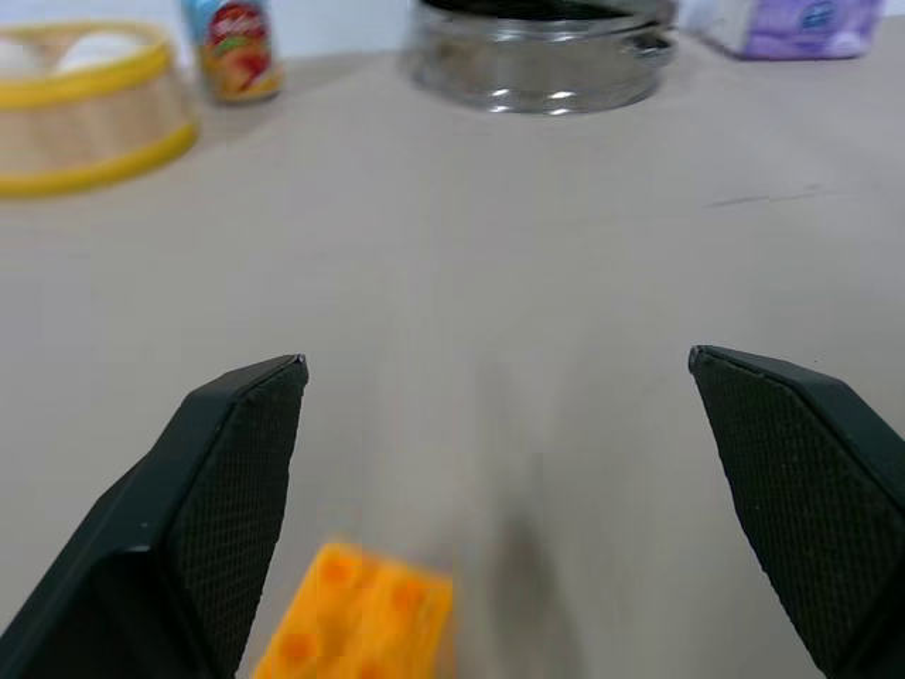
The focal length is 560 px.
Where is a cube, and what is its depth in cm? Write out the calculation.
Pixel: (359, 621)
Endpoints: (287, 611), (453, 611)
Size in the image = 453 − 287 = 166 px
Physical size ≈ 3.8 cm
Depth = focal length × physical size ÷ size in the image = 560 × 3.8 ÷ 166 = 12.8 cm
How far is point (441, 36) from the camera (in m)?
0.452
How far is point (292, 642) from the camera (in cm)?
12.3
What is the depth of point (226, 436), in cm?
6.8
